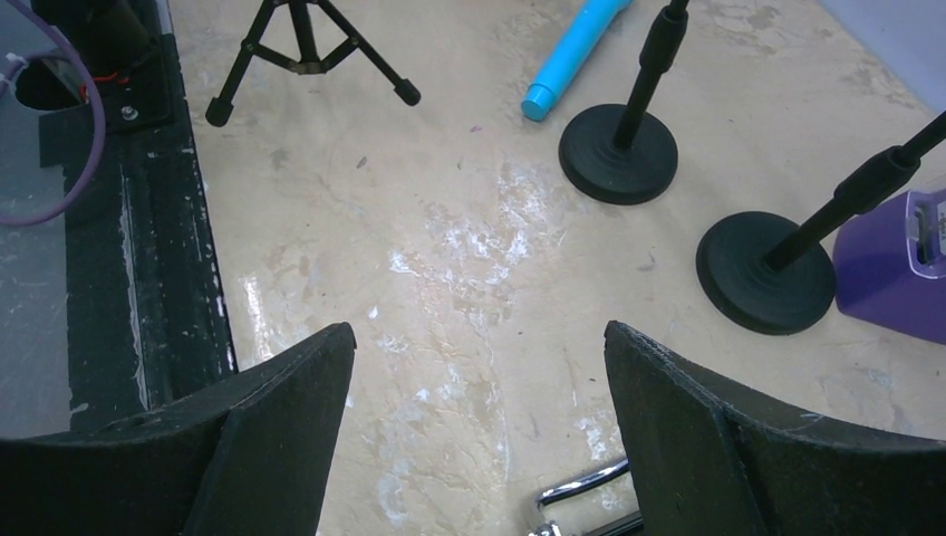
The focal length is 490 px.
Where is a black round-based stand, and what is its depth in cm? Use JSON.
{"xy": [621, 178], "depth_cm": 42.8}
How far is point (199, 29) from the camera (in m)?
0.523
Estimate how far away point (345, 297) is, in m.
0.390
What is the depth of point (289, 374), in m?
0.102
